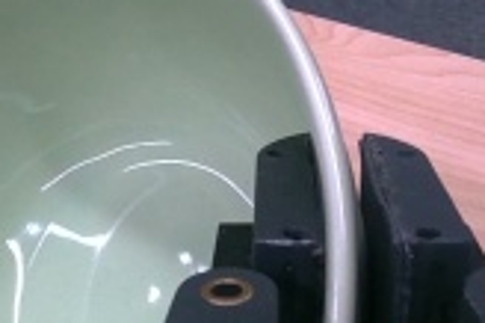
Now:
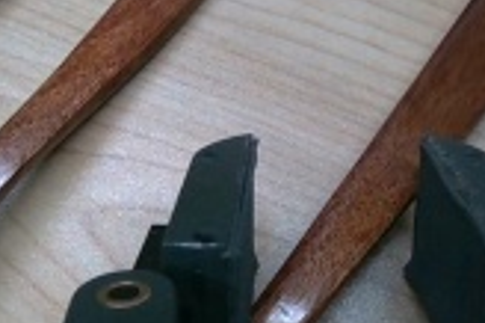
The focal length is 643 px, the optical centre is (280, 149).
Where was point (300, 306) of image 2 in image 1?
out of view
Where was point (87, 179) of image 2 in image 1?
out of view
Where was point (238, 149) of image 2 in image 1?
on the gripper
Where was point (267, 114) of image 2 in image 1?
out of view
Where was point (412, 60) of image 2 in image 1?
out of view
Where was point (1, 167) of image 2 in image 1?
out of view
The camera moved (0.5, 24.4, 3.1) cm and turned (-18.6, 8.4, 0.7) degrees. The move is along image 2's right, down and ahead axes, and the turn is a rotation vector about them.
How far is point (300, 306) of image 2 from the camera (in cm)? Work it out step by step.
Match in image 1: out of view, so can't triangulate
Depth ≈ 10.4 cm
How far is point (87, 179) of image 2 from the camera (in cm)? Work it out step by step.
Match in image 1: out of view, so can't triangulate
Depth ≈ 11.9 cm
